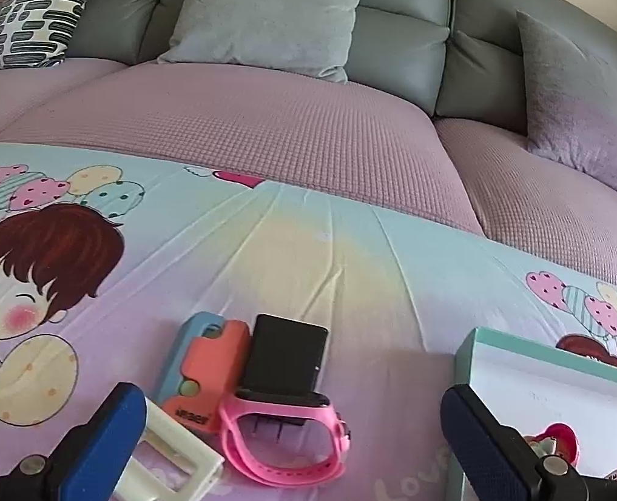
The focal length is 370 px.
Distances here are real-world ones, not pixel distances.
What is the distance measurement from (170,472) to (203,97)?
0.525 metres

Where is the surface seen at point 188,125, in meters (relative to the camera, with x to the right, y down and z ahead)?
(-0.153, -0.165, 0.449)

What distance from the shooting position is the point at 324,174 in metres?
0.417

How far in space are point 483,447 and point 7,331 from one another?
0.262 metres

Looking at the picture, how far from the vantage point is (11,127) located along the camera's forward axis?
1.439ft

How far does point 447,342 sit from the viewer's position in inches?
9.50

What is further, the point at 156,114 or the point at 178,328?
the point at 156,114

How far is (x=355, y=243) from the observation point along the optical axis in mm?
307

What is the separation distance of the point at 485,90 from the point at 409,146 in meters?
0.442

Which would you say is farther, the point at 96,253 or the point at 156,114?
the point at 156,114

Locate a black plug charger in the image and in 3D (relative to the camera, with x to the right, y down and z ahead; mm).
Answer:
(286, 362), at (-11, 57, 185)

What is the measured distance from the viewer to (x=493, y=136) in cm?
71.2

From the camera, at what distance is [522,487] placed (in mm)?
59

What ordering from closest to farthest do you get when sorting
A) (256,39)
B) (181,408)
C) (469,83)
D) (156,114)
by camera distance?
(181,408) → (156,114) → (256,39) → (469,83)

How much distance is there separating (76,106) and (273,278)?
479 mm

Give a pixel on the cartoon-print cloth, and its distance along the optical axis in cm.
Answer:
(292, 267), 27.1 cm

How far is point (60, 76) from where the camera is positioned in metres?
0.654

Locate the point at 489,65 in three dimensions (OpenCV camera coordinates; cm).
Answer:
(44.6, -46.3, 75.8)

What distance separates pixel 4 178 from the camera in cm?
29.3
